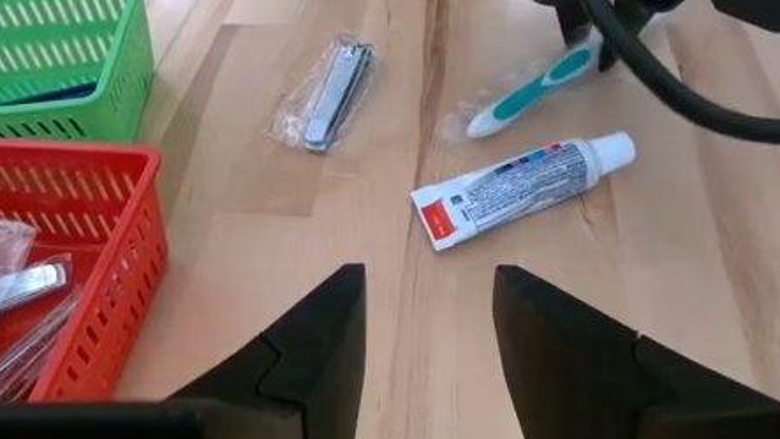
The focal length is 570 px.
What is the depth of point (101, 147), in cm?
22.1
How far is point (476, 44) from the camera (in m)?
0.34
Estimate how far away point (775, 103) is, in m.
0.29
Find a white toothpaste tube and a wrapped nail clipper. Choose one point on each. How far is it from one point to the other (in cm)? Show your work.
White toothpaste tube: pixel (520, 189), depth: about 25.7 cm
Wrapped nail clipper: pixel (330, 96), depth: about 30.4 cm
Difference across the image: about 10.3 cm
Depth difference = 30.4 - 25.7 = 4.7 cm
Total distance = sqrt(difference across the image^2 + depth difference^2) = sqrt(10.3^2 + 4.7^2) = 11.3 cm
